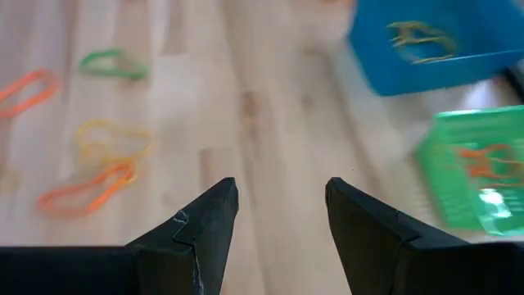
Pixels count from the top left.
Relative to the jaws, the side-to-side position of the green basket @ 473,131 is 21.4 centimeters to the right.
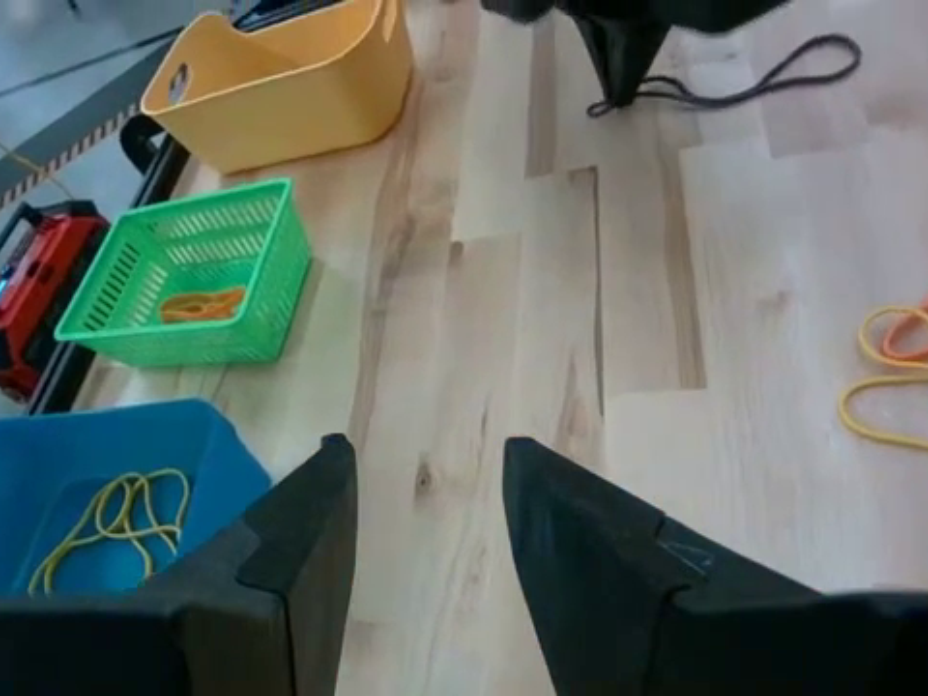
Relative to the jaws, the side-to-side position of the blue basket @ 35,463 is 21.8 centimeters to the left.
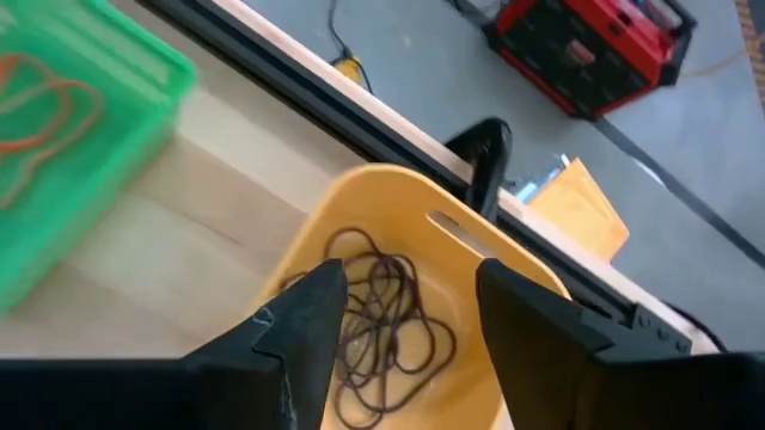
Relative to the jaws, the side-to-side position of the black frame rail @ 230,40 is 9.8 centimeters to the left.
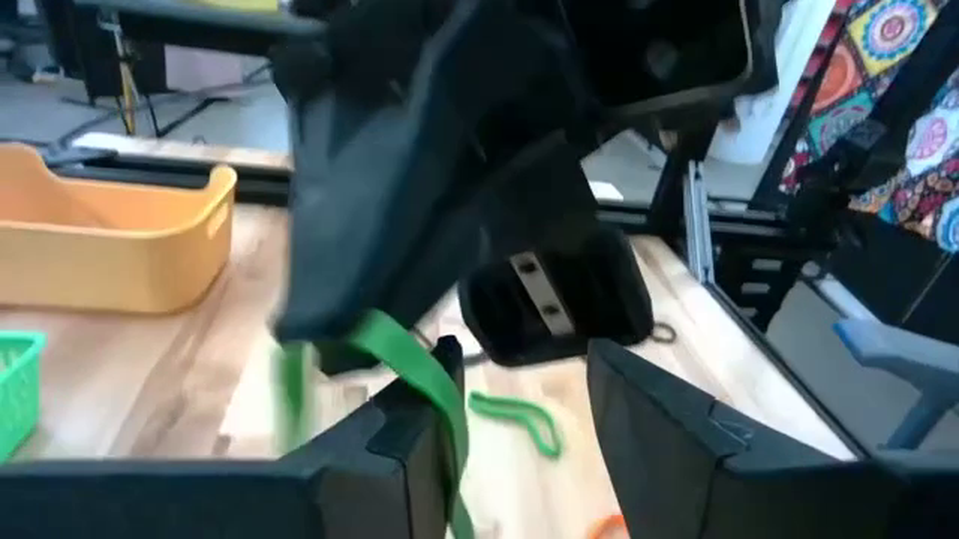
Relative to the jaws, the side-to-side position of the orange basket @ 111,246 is 26.2 centimeters to the left.
